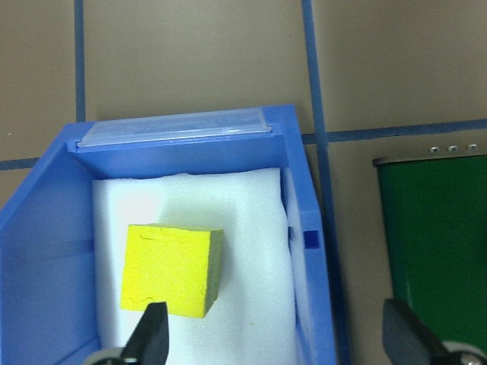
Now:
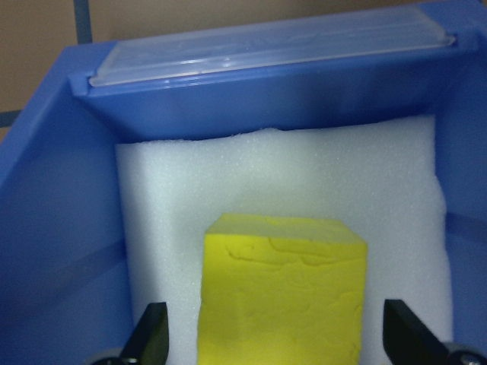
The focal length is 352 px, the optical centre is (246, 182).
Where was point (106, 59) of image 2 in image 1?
[88, 132]
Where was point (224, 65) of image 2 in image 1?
[151, 138]
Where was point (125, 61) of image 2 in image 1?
[98, 134]
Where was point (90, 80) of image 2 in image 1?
[77, 144]
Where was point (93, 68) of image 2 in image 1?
[79, 137]
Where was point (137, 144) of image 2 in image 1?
[104, 181]
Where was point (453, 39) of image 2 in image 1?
[270, 128]
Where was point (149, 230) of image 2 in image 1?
[108, 233]
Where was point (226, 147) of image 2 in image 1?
[157, 183]
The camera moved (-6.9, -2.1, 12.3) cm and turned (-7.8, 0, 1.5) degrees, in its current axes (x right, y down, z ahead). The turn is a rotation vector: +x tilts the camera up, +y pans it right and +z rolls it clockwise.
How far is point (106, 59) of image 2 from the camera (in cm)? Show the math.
Same point in image 1: (88, 132)
Lens distortion: small
Corrected for the turn = (88, 132) rotated by (7.8, 0, -1.5) degrees = (82, 86)
Shift in y = 86 - 59 = 27 px
Pixels from centre = 86 - 182 = -96 px
Depth = (focal length · move down - pixels from centre · move ahead) / shift = (352 · (-2.1) - (-96) · 12.3) / 27 = (-739.2 - (-1180.8)) / 27 = 441.6 / 27 = 16.4 cm
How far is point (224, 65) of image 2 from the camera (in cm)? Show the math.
Same point in image 1: (151, 138)
Lens distortion: small
Corrected for the turn = (151, 138) rotated by (7.8, 0, -1.5) degrees = (147, 91)
Shift in x = 147 - 224 = -77 px
Pixels from centre = 147 - 246 = -99 px
Depth = (focal length · move right - pixels from centre · move ahead) / shift = (352 · (-6.9) - (-99) · 12.3) / (-77) = (-2428.8 - (-1217.7)) / (-77) = -1211.1 / (-77) = 15.7 cm
